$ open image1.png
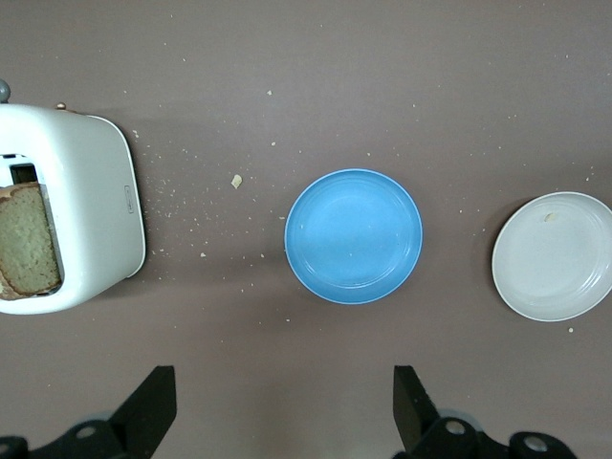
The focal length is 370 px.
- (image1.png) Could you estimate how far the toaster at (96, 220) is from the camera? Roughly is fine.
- About 419 mm
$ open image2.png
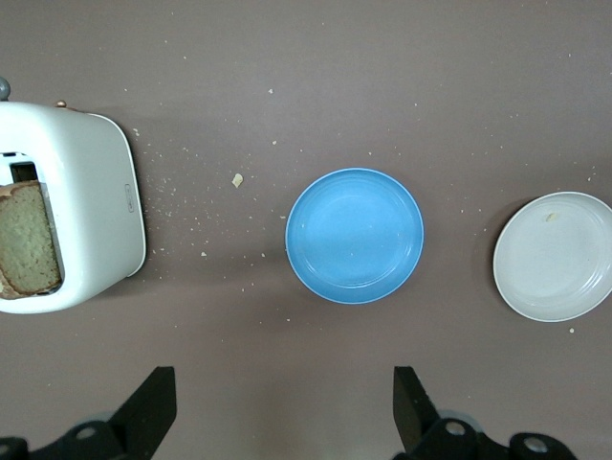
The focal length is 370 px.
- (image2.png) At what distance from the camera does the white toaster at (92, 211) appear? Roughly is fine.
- About 409 mm
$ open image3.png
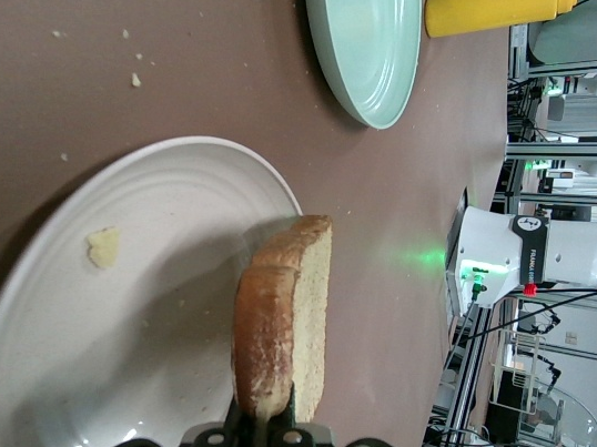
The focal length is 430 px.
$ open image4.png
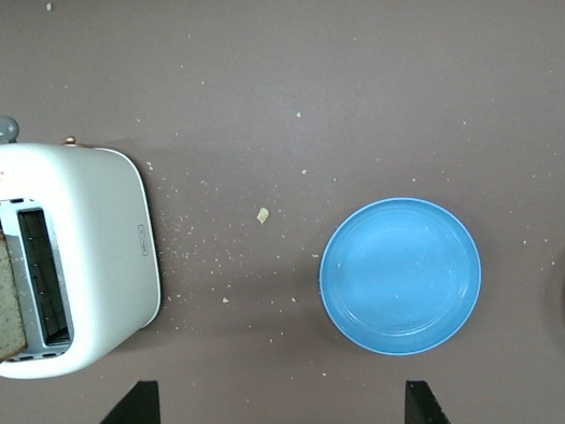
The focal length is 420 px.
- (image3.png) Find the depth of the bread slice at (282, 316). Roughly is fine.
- About 126 mm
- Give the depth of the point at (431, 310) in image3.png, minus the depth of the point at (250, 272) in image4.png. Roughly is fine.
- 152 mm
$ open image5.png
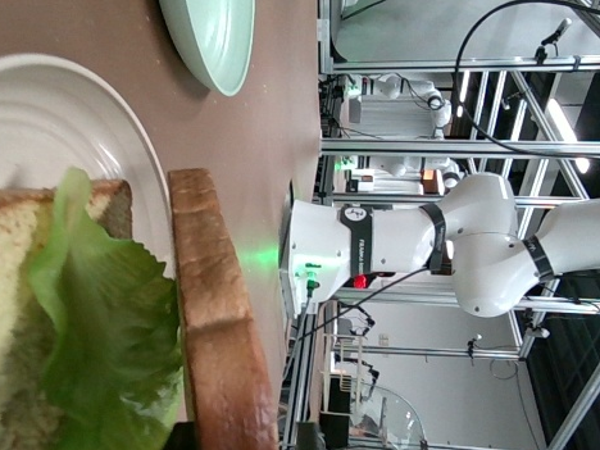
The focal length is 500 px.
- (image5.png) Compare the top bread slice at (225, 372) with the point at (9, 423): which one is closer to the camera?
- The top bread slice at (225, 372)
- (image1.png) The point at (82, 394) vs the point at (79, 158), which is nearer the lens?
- The point at (79, 158)
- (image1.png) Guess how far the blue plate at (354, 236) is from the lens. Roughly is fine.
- About 552 mm
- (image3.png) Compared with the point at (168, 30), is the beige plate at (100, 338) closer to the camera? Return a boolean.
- True
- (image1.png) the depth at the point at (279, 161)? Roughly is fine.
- About 535 mm
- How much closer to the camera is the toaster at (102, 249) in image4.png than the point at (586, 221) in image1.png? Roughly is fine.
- 135 mm
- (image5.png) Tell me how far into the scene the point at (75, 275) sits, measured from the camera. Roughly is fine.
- About 168 mm
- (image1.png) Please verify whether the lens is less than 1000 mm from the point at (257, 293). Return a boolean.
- True
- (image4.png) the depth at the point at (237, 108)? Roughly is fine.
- About 527 mm
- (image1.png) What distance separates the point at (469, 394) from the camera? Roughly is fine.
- About 610 mm
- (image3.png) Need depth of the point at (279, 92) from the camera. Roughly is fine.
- About 275 mm
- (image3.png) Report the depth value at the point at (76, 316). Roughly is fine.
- About 152 mm
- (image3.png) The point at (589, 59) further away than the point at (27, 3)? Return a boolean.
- True
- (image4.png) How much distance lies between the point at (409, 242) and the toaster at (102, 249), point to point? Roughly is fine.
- About 349 mm
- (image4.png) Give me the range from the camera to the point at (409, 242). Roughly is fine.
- About 514 mm
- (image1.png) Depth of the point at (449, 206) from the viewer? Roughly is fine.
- About 552 mm
